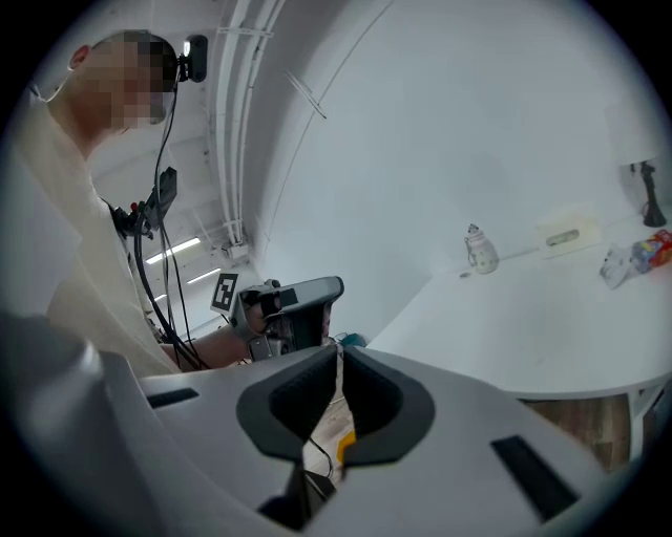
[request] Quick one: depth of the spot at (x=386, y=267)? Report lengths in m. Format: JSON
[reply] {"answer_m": 1.075}
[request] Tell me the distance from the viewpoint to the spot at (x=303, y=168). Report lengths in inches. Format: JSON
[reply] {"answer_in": 51.4}
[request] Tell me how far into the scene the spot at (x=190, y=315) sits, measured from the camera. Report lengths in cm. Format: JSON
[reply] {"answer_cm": 437.5}
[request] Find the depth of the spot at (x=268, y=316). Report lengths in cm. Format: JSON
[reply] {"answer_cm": 18.4}
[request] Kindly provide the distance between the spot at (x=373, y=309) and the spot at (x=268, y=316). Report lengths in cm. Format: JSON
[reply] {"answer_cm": 129.9}
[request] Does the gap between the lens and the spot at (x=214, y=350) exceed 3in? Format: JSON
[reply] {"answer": true}
